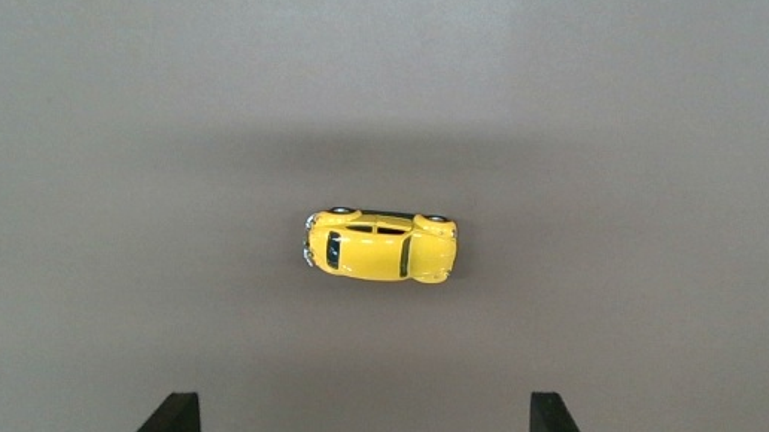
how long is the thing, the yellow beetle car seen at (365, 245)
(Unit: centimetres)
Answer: 10.8 centimetres
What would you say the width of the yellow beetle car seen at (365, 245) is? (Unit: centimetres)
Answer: 4.8 centimetres
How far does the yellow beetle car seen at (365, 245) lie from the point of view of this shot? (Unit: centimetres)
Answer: 39.0 centimetres
